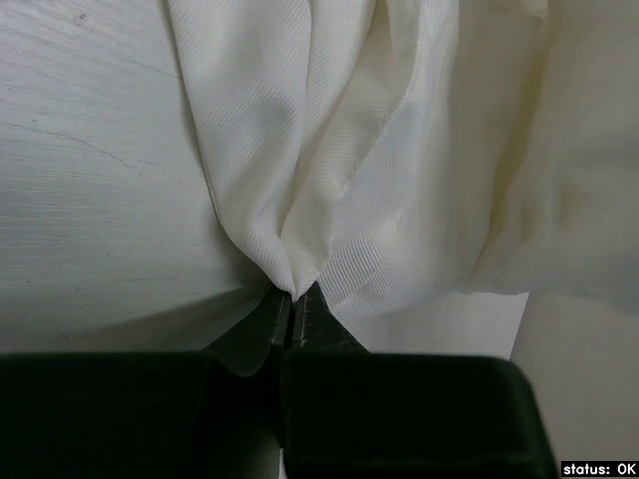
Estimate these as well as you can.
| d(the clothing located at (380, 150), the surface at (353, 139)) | 0.012 m |
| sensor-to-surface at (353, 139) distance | 0.133 m |
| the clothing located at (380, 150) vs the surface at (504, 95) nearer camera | The clothing located at (380, 150) |
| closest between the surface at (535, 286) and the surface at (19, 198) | The surface at (19, 198) |
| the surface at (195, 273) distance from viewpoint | 0.117 m |
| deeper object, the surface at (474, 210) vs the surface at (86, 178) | The surface at (474, 210) |
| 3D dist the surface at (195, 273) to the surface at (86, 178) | 0.041 m |
